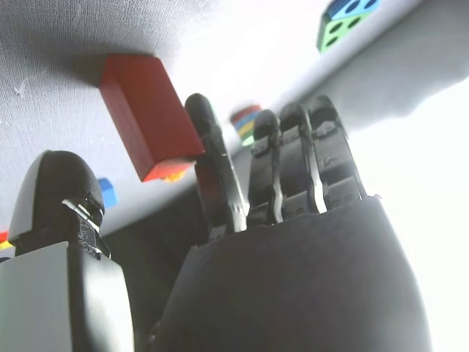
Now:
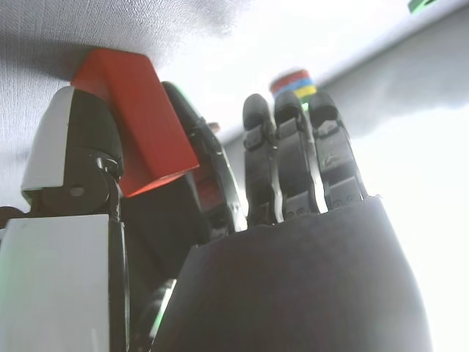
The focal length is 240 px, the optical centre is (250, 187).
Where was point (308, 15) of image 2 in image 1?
[217, 83]
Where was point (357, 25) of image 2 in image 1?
[275, 72]
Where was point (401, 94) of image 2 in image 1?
[356, 107]
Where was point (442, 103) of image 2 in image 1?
[391, 112]
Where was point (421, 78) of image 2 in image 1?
[369, 92]
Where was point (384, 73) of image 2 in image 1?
[339, 91]
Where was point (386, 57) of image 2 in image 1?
[338, 77]
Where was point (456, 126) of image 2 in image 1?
[407, 131]
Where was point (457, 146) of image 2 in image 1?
[413, 149]
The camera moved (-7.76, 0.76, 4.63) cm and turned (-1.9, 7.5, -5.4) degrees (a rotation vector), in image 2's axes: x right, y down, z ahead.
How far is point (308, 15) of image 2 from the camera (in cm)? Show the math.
In image 1: (217, 83)
Lens distortion: small
Without the rotation = (217, 83) rotated by (1.9, -7.5, 5.4) degrees = (194, 66)
Disparity in x = 194 - 308 = -114 px
Pixels from centre = 194 - 250 = -56 px
Depth = (focal length * move right - pixels from centre * move ahead) / disparity = (240 * (-7.76) - (-56) * 4.63) / (-114) = (-1862.4 - (-259.28)) / (-114) = -1603.12 / (-114) = 14.1 cm
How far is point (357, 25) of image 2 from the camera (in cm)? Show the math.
In image 1: (275, 72)
Lens distortion: small
Without the rotation = (275, 72) rotated by (1.9, -7.5, 5.4) degrees = (255, 64)
Disparity in x = 255 - 357 = -102 px
Pixels from centre = 255 - 250 = 5 px
Depth = (focal length * move right - pixels from centre * move ahead) / disparity = (240 * (-7.76) - 5 * 4.63) / (-102) = (-1862.4 - 23.15) / (-102) = -1885.55 / (-102) = 18.5 cm
